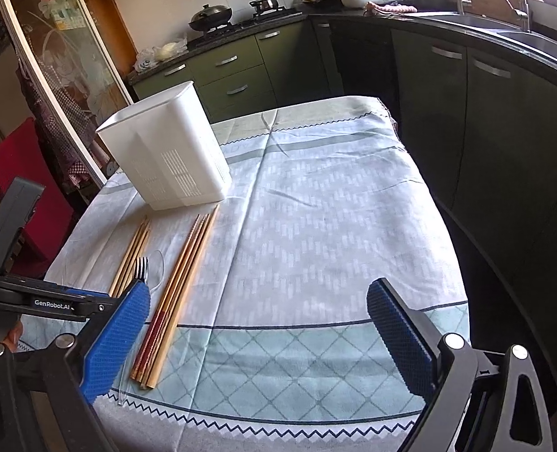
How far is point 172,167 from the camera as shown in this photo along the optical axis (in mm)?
330

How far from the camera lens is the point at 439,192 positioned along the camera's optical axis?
102.9cm

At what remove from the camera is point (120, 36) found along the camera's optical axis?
1.45m

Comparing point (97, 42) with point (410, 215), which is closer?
point (410, 215)

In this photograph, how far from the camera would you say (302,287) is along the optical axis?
0.828 feet

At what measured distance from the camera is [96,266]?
1.149 feet

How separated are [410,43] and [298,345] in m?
1.02

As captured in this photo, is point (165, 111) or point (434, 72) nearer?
point (165, 111)

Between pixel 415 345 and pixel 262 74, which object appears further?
pixel 262 74

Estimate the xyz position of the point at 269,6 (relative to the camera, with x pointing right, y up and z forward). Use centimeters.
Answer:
(-2.4, 156.2, 151.0)

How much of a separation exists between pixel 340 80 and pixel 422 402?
1784mm

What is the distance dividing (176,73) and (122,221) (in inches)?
59.42

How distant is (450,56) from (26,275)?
1.83m

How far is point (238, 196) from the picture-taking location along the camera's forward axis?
0.37m

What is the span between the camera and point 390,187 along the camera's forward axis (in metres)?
0.30

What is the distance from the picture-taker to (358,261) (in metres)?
0.25

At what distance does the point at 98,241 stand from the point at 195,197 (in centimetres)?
19.8

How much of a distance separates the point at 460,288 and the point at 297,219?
0.626 ft

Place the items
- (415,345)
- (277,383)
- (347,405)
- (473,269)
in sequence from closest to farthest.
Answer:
(415,345) → (347,405) → (277,383) → (473,269)

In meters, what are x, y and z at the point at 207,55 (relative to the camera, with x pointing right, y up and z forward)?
(-0.433, 1.079, 1.468)

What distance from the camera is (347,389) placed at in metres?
0.18

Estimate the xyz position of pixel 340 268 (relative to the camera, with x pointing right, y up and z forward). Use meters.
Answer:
(0.059, -0.040, 0.254)

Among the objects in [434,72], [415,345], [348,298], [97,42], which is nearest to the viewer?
[415,345]
